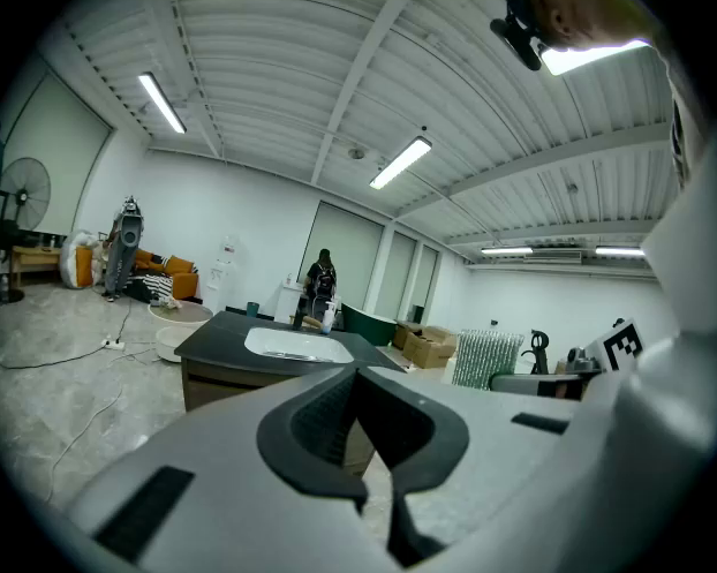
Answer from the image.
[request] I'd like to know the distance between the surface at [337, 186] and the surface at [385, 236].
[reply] roughly 1.58 m
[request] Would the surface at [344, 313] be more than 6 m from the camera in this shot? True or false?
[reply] False
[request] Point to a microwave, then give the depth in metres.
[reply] The camera can't see the microwave from here.
